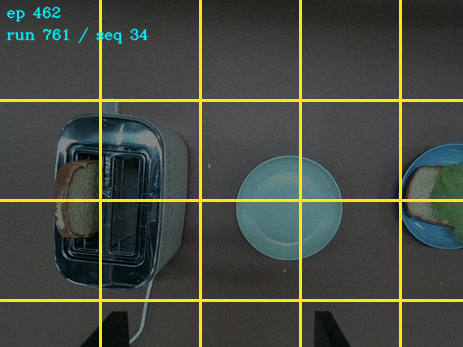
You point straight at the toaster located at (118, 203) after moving 16.9 centimeters left and 3.0 centimeters up.
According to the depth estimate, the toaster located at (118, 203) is 45.1 centimeters from the camera.
